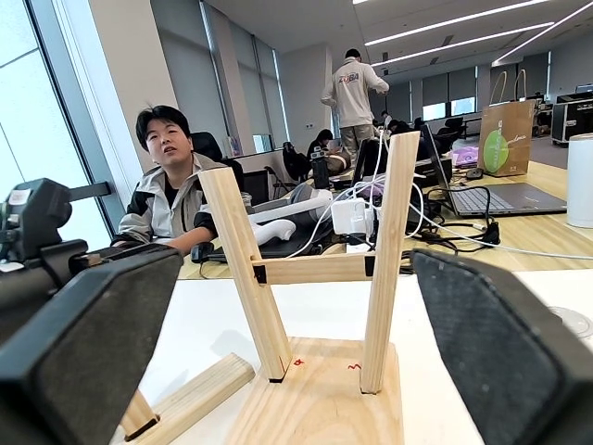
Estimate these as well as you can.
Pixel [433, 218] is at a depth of 74.5 cm.
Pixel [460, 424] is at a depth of 23.1 cm.
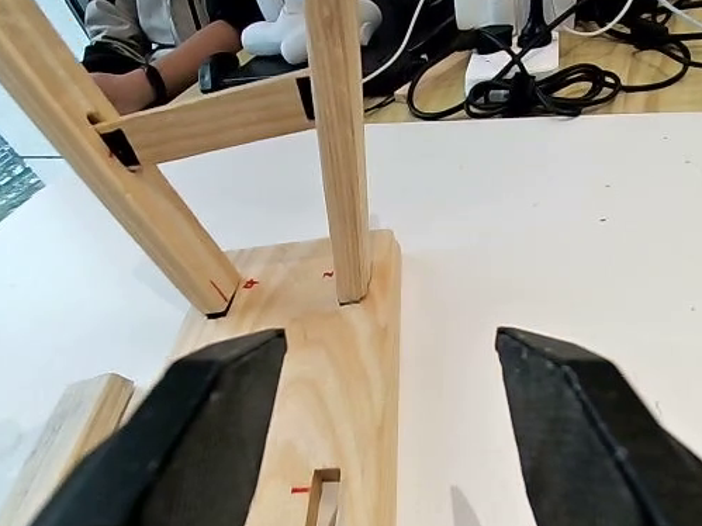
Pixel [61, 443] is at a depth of 24.4 cm.
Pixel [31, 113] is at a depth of 22.3 cm.
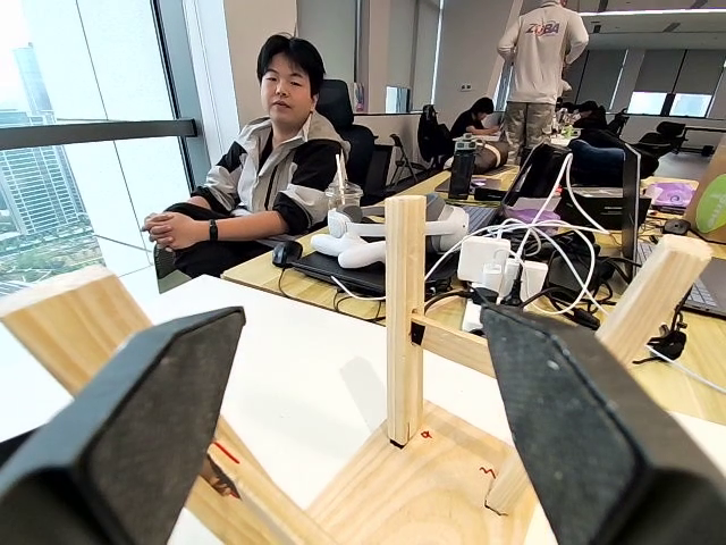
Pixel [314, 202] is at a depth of 101.2 cm.
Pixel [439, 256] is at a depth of 71.6 cm.
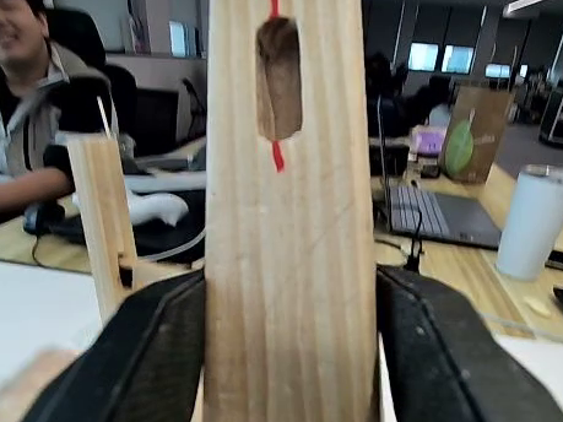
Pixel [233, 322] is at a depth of 8.4 cm.
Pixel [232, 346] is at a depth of 8.3 cm.
